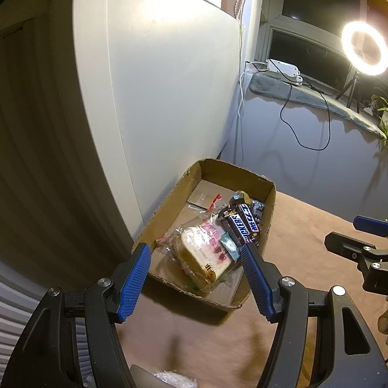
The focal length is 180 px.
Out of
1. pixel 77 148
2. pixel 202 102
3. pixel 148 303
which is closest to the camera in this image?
pixel 77 148

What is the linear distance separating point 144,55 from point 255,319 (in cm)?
38.5

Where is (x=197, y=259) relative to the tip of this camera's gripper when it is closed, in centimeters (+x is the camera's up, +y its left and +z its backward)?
(-4.6, -0.3, -9.6)

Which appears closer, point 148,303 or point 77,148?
point 77,148

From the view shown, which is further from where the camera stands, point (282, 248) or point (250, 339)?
point (282, 248)

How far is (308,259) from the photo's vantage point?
0.978 feet

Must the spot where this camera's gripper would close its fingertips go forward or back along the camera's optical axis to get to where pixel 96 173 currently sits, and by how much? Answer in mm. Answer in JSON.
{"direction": "forward", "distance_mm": 42}

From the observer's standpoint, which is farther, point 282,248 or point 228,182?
point 228,182

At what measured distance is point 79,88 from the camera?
0.102 meters

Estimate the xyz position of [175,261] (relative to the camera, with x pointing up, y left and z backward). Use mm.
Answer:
(-111, 32, -289)

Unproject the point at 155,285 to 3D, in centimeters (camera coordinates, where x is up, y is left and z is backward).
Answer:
(-14.4, 6.1, -26.2)

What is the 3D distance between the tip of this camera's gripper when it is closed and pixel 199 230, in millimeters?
126

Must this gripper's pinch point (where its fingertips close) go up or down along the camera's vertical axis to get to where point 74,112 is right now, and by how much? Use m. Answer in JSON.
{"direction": "up", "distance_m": 0.108}

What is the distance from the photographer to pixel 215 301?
0.246 meters

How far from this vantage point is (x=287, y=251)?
311 millimetres

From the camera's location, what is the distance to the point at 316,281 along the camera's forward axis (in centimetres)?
26.5

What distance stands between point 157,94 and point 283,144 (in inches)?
26.46

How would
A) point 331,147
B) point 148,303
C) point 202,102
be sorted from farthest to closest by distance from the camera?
point 331,147 > point 202,102 > point 148,303

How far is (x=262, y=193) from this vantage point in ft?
1.229

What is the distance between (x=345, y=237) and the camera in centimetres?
11.5

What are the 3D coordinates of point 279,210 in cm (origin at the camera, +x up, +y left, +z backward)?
(-3.6, -19.3, -38.0)

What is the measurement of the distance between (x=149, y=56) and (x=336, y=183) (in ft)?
2.992

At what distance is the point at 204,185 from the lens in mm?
411

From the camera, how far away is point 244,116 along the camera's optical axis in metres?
0.709

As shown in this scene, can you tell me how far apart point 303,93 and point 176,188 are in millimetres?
607

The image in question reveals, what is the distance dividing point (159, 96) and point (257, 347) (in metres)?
0.387

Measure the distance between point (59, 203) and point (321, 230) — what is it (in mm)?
531
